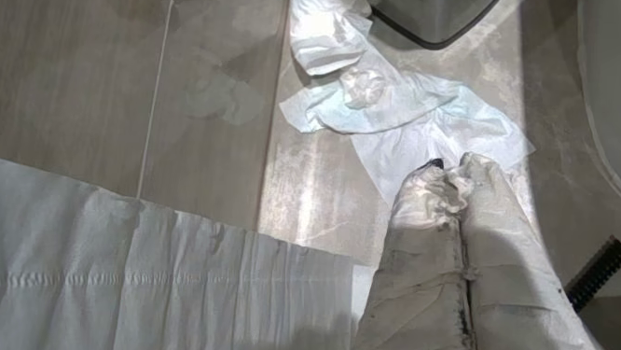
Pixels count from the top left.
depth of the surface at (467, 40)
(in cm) 71.2 cm
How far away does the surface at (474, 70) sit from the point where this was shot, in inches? 27.7 in
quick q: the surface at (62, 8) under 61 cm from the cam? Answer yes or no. Yes
